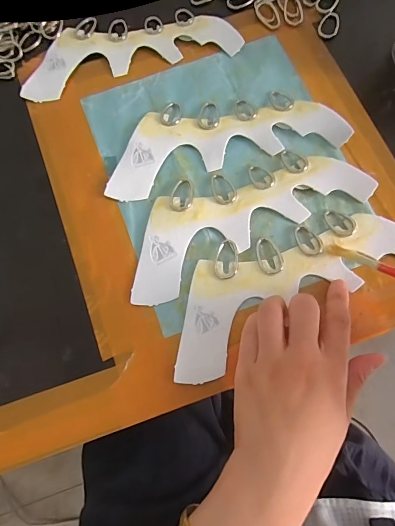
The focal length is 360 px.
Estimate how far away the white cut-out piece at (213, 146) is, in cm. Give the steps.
Endpoints: (103, 192), (352, 126)
Actual size ≈ 23.4 cm
Apparent size = √((352 − 103)² + (192 − 126)²) = 258 px
Distance = focal length × actual size ÷ apparent size = 360 × 23.4 ÷ 258 = 32.7 cm
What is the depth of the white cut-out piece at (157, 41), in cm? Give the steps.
Endpoints: (19, 94), (242, 36)
Actual size ≈ 23.7 cm
Apparent size = √((242 − 19)² + (94 − 36)²) = 230 px
Distance = focal length × actual size ÷ apparent size = 360 × 23.7 ÷ 230 = 37.1 cm
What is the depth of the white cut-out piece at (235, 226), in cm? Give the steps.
Endpoints: (130, 302), (371, 178)
Actual size ≈ 22.8 cm
Apparent size = √((371 − 130)² + (302 − 178)²) = 271 px
Distance = focal length × actual size ÷ apparent size = 360 × 22.8 ÷ 271 = 30.3 cm
